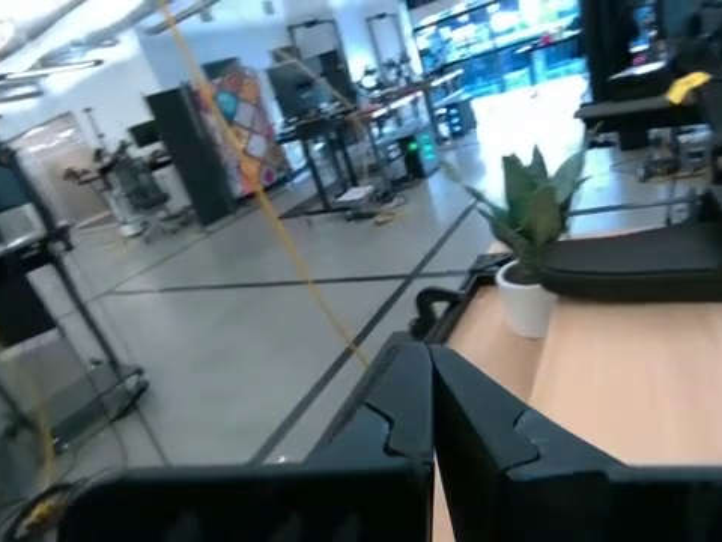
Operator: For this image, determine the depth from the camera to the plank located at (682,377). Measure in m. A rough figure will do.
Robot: 0.28 m
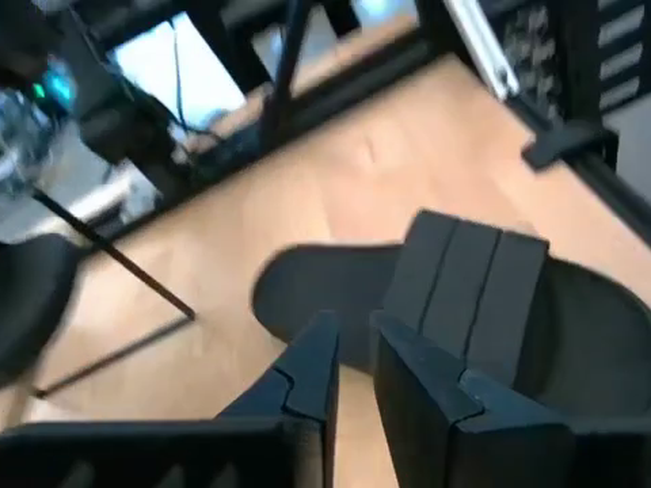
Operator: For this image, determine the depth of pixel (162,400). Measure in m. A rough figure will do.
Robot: 0.36 m
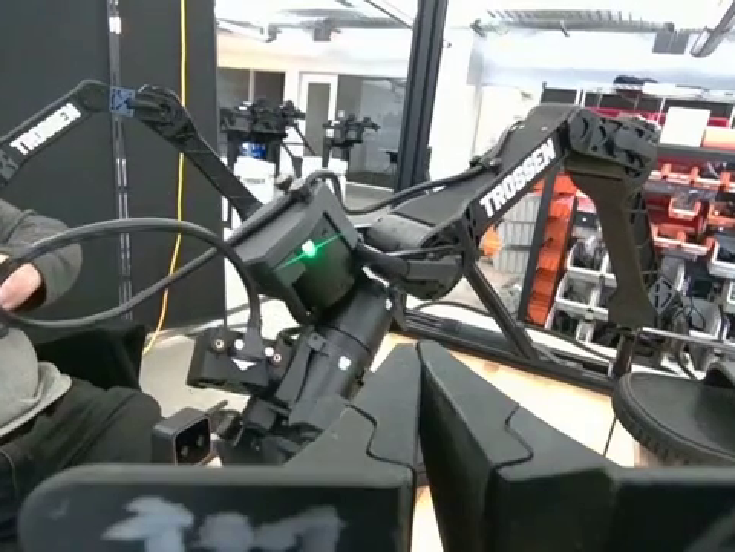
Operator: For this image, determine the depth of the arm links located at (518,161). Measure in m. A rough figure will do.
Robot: 0.40 m
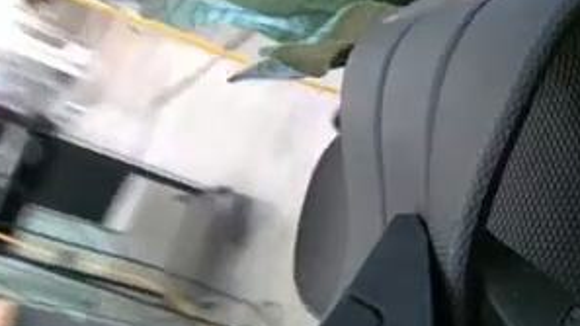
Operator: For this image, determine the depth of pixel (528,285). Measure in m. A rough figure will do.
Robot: 0.08 m
